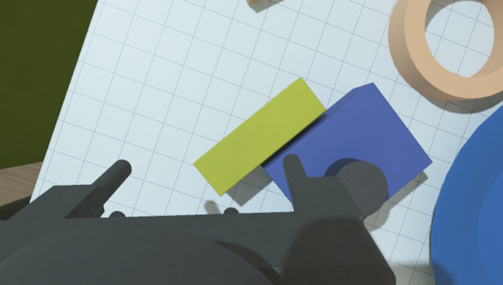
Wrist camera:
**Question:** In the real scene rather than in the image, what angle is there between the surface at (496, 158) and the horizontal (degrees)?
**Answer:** 18 deg

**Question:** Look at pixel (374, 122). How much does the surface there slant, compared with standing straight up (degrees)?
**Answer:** 90 deg

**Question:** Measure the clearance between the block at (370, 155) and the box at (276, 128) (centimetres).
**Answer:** 0.4 centimetres

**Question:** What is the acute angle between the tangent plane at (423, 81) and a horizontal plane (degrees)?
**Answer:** 89 deg

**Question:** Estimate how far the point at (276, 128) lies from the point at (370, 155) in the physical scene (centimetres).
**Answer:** 6.9 centimetres

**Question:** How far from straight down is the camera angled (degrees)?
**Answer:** 5 deg

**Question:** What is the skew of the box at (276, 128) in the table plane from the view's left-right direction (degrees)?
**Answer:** 39 deg

